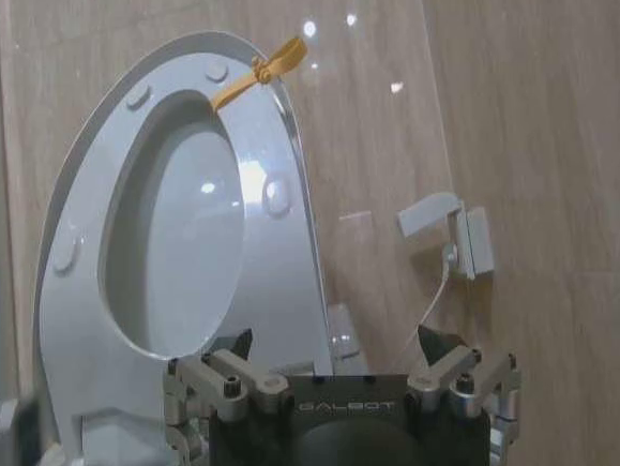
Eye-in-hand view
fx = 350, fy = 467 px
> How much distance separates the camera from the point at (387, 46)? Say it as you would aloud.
Seventy-seven centimetres.
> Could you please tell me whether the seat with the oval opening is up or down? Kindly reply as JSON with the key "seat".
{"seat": "up"}
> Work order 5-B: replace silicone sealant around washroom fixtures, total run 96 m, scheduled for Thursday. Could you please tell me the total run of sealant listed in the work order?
The total run of sealant listed is 96 m.
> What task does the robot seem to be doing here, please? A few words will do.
Handling a toilet seat
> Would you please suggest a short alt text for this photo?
Robot gripper facing a white toilet seat with a yellow strap
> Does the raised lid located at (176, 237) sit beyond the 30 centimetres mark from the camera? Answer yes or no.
Yes.
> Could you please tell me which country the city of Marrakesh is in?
Marrakesh is in Morocco.
